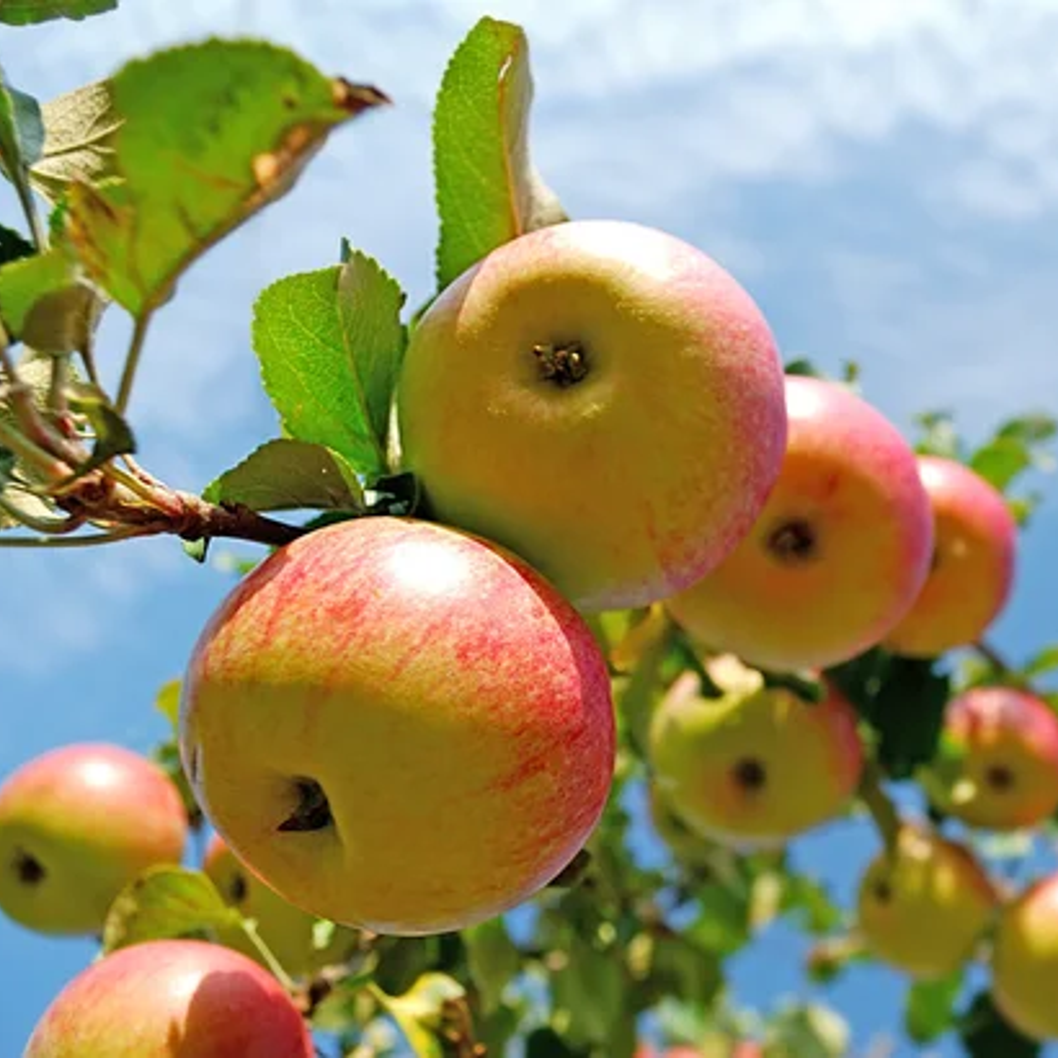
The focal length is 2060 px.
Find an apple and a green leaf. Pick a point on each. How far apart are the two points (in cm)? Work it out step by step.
Apple: pixel (401, 728), depth ~ 34.8 cm
Green leaf: pixel (199, 158), depth ~ 32.6 cm
Difference across the image ~ 9.7 cm
Depth difference = 34.8 - 32.6 = 2.2 cm
Straight-line distance = sqrt(difference across the image**2 + depth difference**2) = sqrt(9.7**2 + 2.2**2) = 9.9 cm
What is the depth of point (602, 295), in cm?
40.0
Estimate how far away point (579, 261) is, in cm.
40.1
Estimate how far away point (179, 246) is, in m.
0.337
